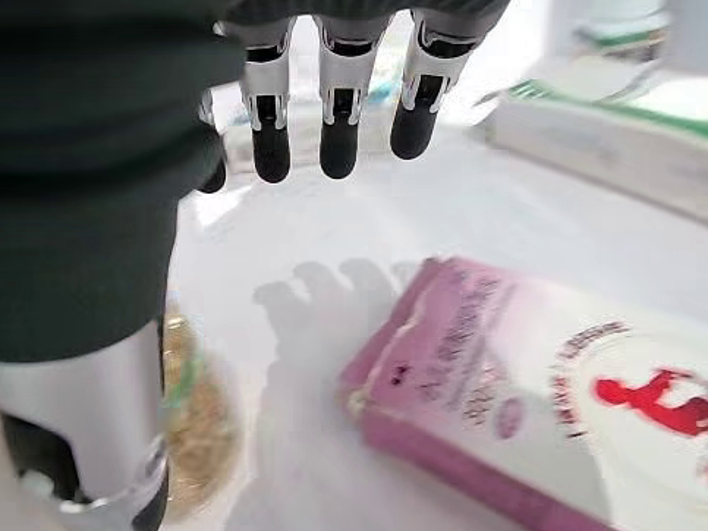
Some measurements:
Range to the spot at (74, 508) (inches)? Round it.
3 inches
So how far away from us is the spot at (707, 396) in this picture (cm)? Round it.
13 centimeters
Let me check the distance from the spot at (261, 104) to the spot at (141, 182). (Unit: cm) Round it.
9 centimeters
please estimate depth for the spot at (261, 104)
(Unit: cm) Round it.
13 centimeters
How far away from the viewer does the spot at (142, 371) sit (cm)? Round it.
7 centimeters
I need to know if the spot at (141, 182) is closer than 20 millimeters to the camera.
No
